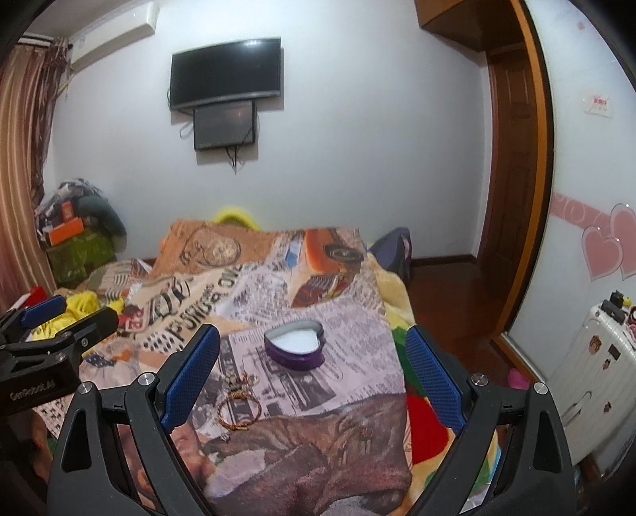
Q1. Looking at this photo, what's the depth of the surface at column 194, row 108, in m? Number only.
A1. 1.211

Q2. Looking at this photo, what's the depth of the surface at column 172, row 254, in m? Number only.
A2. 0.762

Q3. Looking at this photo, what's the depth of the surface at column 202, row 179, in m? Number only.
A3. 1.453

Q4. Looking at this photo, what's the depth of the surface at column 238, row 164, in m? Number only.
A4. 1.451

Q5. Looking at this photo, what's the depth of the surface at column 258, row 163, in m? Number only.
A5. 1.468

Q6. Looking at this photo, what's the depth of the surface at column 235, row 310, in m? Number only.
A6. 0.489

